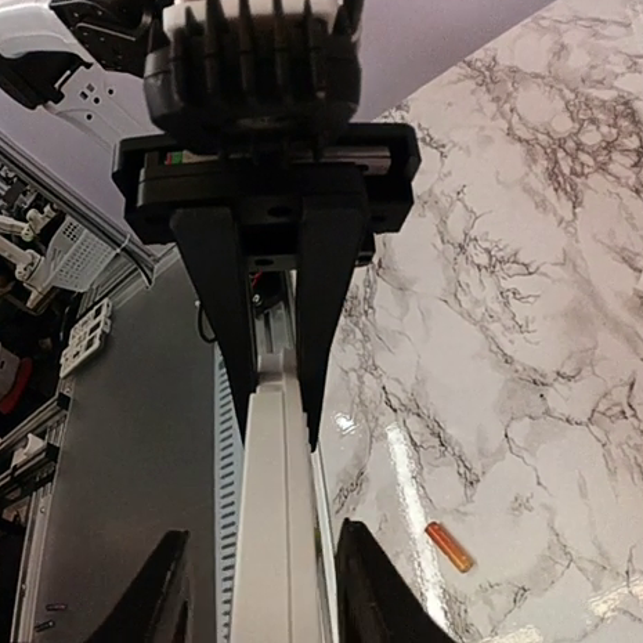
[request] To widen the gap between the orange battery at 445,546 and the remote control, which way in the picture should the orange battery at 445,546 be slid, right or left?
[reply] right
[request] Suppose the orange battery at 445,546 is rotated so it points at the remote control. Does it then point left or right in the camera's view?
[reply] left
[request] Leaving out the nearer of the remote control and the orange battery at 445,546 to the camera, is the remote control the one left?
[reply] no
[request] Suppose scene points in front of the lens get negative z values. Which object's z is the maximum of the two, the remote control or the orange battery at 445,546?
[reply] the remote control
